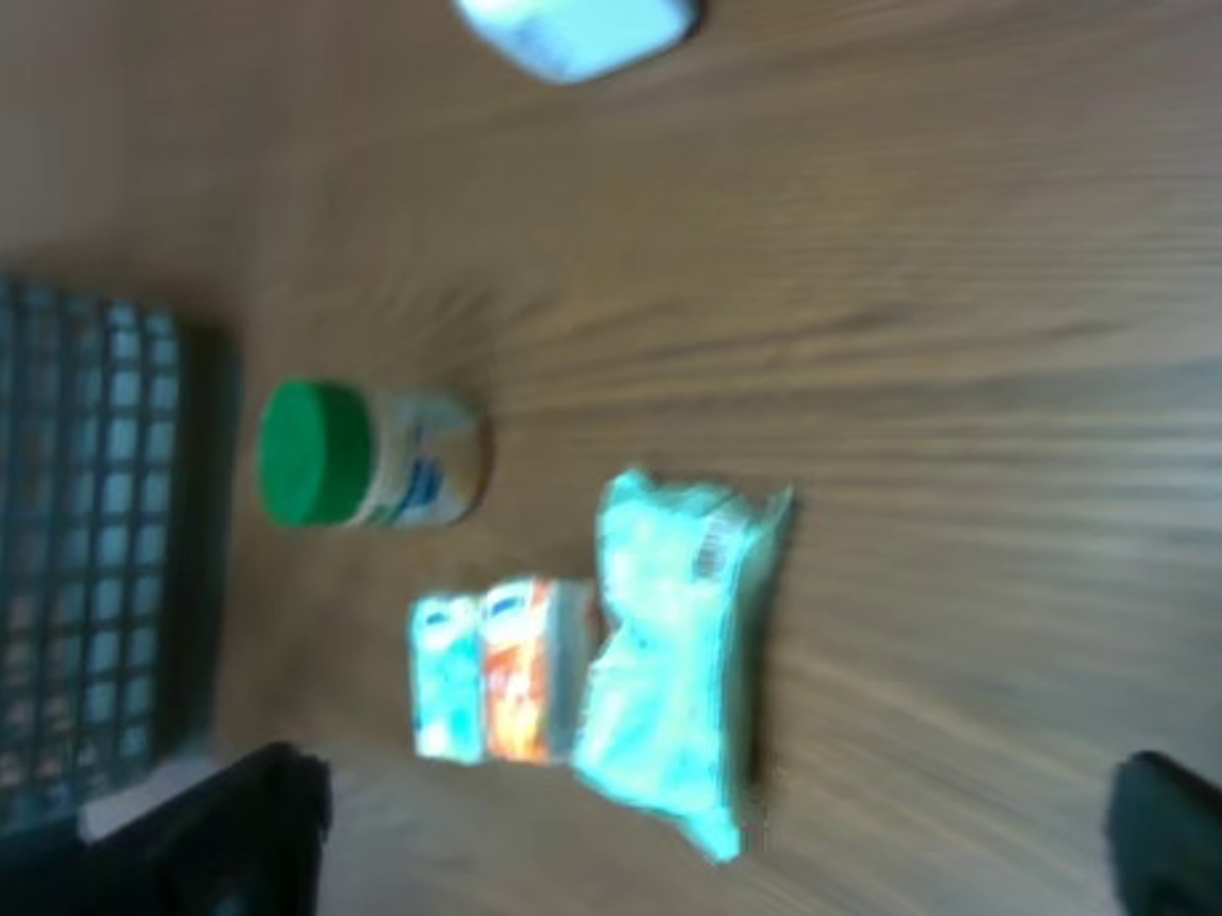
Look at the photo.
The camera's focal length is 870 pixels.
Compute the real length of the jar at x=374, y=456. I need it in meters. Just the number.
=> 0.100
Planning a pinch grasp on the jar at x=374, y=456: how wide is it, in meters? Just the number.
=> 0.059
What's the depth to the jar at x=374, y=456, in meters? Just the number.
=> 0.377
